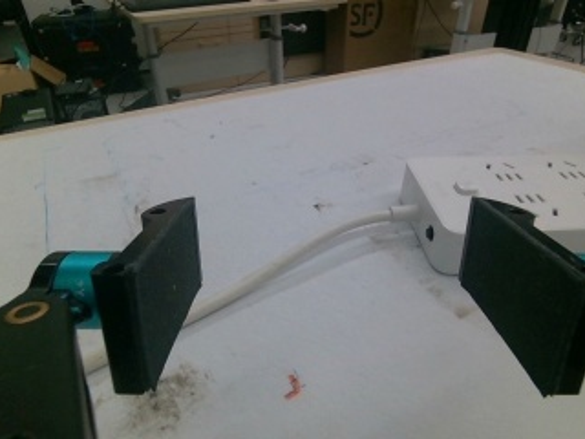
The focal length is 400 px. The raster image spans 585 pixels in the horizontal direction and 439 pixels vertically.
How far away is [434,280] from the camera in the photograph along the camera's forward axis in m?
0.217

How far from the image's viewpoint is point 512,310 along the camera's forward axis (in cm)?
8.7

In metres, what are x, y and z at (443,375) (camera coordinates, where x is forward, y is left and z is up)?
(0.171, -0.066, -0.068)

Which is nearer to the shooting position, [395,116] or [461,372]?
[461,372]

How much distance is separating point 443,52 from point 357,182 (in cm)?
261.8

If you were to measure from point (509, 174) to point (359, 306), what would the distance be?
0.447ft

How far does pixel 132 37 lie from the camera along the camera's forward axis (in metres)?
2.408

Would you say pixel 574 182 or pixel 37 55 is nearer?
pixel 574 182

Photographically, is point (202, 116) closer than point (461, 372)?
No

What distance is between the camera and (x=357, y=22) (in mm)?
2395

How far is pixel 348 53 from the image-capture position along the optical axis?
2.480m

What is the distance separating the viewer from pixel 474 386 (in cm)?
16.7

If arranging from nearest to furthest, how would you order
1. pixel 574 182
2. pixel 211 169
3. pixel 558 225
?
pixel 558 225 < pixel 574 182 < pixel 211 169

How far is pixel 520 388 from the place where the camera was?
0.165 metres

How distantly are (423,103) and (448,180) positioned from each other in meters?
0.228

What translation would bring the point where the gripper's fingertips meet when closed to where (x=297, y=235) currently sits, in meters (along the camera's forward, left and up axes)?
(0.140, 0.008, -0.002)

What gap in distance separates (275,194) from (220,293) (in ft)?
0.348

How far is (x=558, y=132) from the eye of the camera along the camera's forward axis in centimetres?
37.5

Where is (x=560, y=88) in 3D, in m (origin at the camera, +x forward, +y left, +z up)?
(0.478, -0.327, 0.160)

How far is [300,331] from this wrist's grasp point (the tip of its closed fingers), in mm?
92

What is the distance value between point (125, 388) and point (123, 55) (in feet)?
9.079

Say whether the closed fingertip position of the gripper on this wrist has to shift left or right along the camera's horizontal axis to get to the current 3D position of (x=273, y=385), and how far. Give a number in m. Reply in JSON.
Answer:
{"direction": "left", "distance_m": 0.019}

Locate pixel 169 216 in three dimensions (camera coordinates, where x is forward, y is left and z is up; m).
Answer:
(0.090, 0.028, 0.001)

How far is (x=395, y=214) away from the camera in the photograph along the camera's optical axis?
242 mm

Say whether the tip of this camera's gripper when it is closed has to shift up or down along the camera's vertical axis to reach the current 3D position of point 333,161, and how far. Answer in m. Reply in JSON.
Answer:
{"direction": "up", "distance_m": 0.056}

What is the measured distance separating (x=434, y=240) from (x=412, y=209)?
29 millimetres

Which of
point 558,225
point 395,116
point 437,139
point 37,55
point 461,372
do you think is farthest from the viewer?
point 37,55
